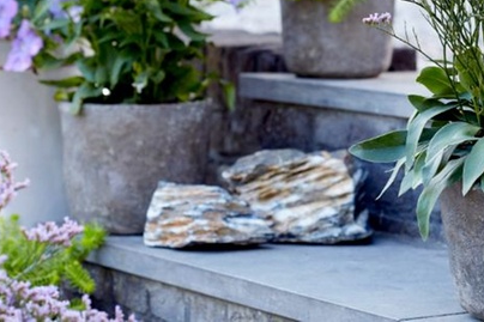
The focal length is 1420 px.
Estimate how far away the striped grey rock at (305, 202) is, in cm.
286.9
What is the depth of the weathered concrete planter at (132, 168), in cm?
290.6
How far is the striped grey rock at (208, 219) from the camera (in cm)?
279.7
